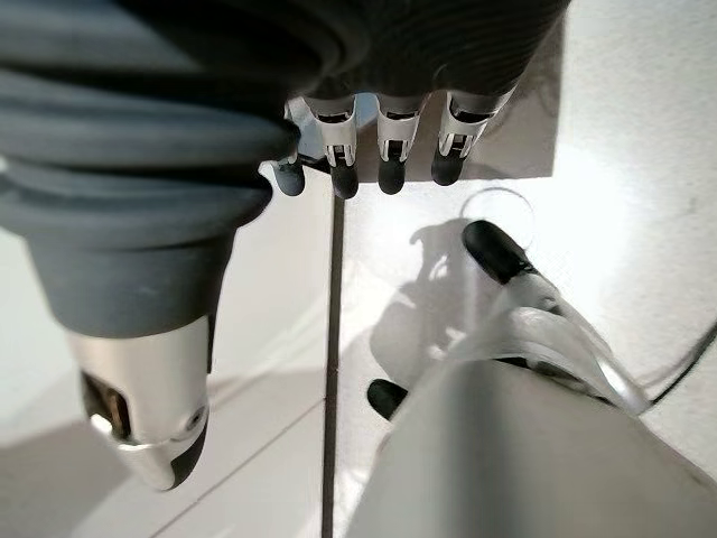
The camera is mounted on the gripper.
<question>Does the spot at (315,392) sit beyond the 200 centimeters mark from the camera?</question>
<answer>No.</answer>
